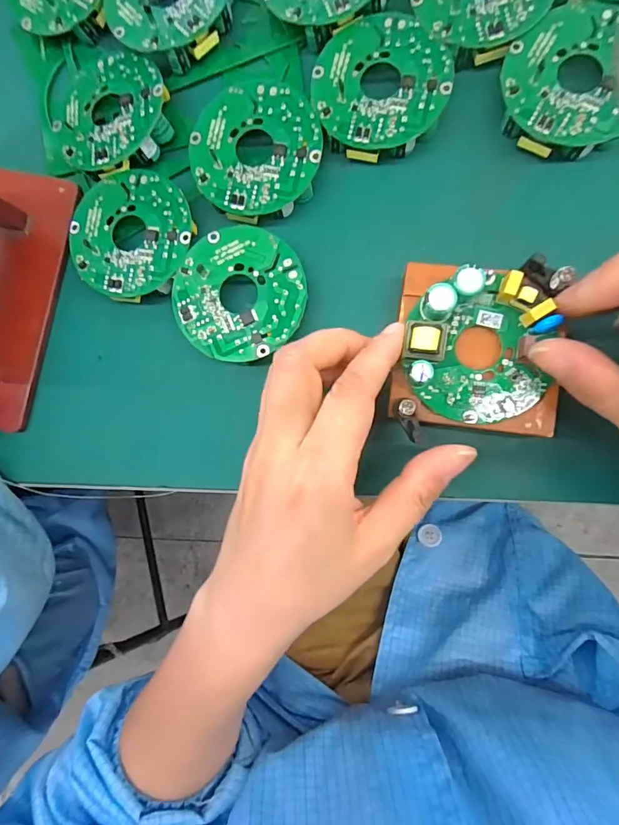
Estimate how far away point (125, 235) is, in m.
0.22
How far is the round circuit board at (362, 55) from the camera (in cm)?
21.1
